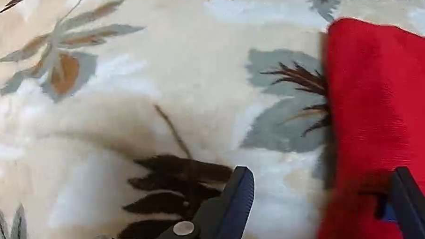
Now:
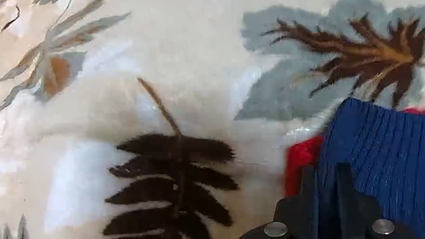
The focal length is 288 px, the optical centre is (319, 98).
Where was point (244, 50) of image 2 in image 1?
[248, 85]
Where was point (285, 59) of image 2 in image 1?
[284, 99]
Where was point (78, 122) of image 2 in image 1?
[91, 128]
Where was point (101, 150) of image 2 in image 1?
[115, 159]
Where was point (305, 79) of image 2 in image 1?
[301, 118]
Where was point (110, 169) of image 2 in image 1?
[122, 177]
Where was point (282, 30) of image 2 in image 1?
[283, 72]
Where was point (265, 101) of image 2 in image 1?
[265, 134]
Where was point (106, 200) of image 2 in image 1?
[116, 204]
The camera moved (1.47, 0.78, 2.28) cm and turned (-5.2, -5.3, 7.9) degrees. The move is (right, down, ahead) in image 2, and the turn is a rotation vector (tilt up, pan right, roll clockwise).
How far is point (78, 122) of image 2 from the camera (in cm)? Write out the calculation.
In image 1: (91, 128)
Lens distortion: too large to triangulate
Depth: about 10.9 cm
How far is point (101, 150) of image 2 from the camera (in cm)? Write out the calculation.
In image 1: (115, 159)
Lens distortion: too large to triangulate
Depth: about 10.6 cm
